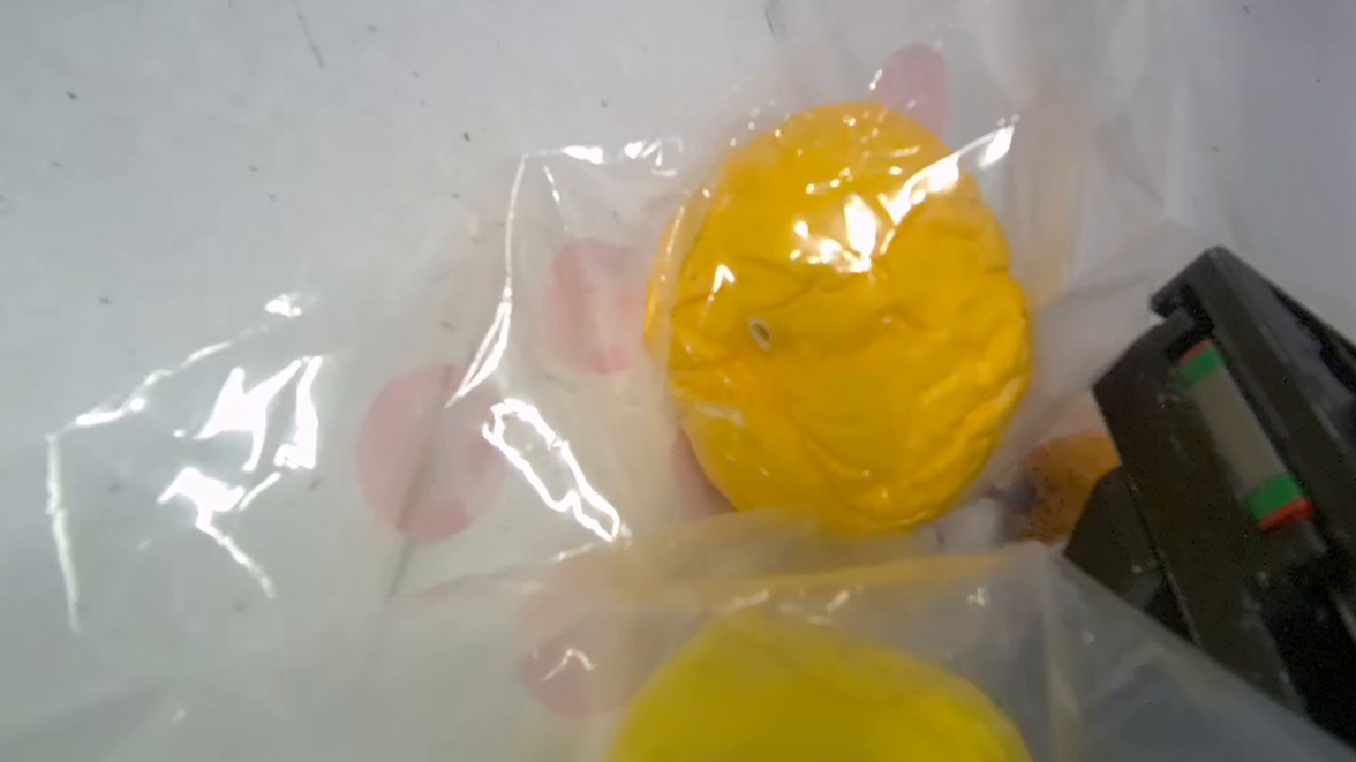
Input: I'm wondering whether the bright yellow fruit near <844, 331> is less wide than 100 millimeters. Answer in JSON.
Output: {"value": true}
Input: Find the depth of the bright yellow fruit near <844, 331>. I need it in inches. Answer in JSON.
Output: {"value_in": 5.0}
